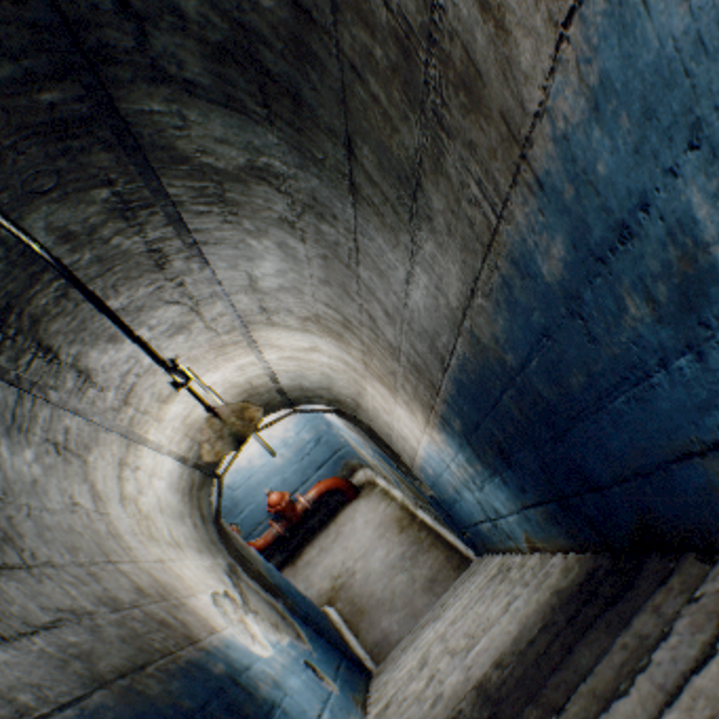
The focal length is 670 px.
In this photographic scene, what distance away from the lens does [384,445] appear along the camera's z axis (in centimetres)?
648

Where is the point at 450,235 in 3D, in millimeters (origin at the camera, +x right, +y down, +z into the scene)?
(274, -361, 1949)

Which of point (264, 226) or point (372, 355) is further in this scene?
point (372, 355)

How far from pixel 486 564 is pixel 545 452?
3.95 meters

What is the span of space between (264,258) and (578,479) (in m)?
1.71

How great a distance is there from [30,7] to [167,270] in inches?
56.8

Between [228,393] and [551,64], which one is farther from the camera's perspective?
[228,393]

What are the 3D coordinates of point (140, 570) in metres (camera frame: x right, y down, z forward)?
(-1.12, 1.11, 3.78)

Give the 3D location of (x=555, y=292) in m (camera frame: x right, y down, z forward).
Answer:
(0.51, -0.17, 1.68)

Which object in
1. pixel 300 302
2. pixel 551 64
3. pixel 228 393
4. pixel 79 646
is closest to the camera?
pixel 551 64

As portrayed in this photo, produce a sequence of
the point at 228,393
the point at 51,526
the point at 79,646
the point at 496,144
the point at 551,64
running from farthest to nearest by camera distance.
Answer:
1. the point at 228,393
2. the point at 51,526
3. the point at 79,646
4. the point at 496,144
5. the point at 551,64

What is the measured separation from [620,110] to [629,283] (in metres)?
0.43

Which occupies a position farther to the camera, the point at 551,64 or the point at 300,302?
the point at 300,302

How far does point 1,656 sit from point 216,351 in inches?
90.4

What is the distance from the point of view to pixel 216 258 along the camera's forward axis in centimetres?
317

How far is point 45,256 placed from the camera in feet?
8.37

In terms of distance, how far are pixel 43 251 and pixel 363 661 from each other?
6119 mm

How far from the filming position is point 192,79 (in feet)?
6.69

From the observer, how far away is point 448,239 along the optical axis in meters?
1.98

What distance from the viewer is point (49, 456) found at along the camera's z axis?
10.5ft

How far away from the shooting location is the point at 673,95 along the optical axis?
0.95 meters

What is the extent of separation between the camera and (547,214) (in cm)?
146

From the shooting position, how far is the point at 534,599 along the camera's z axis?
3640 mm
